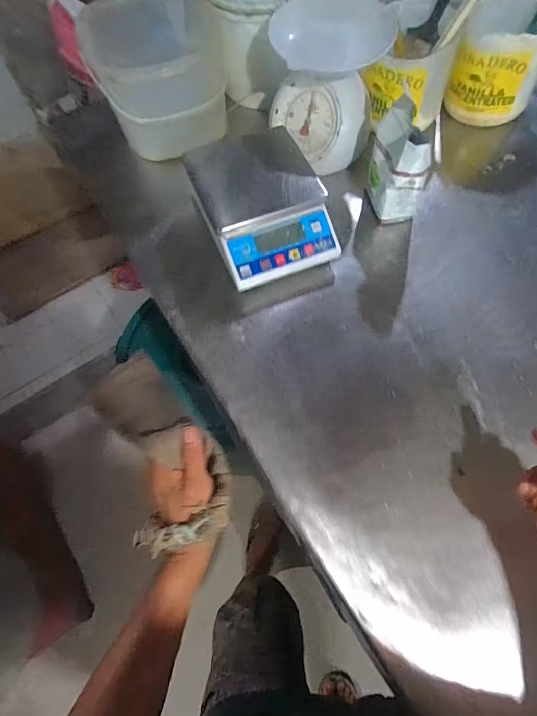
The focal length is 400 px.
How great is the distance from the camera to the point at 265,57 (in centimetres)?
74.4

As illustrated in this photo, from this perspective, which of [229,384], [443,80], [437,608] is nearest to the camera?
[437,608]

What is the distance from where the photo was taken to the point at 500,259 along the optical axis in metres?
0.66

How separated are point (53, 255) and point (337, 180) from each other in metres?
1.41

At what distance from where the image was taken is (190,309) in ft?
2.07

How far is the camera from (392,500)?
504mm

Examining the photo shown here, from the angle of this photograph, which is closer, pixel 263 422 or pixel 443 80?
pixel 263 422

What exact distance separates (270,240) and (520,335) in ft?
1.32

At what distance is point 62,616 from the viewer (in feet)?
3.62

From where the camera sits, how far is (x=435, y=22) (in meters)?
0.71

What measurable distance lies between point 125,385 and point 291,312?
292 millimetres

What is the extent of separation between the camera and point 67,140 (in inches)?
41.20

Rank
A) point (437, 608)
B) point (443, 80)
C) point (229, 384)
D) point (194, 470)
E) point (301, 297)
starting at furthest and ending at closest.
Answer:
point (443, 80)
point (301, 297)
point (229, 384)
point (437, 608)
point (194, 470)

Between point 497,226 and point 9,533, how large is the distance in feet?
4.12

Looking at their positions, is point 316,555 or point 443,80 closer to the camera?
point 316,555

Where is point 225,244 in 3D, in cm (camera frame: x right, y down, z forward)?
(-6.1, -16.4, 60.3)

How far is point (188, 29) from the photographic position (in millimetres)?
749

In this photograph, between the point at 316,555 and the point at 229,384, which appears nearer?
the point at 316,555

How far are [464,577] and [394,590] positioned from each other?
8.6 centimetres

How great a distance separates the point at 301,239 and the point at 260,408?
0.26 meters

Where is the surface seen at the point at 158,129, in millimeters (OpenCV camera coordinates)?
(-186, -388, 724)

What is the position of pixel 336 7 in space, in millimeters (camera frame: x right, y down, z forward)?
(111, -562, 677)

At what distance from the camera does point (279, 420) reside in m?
0.56
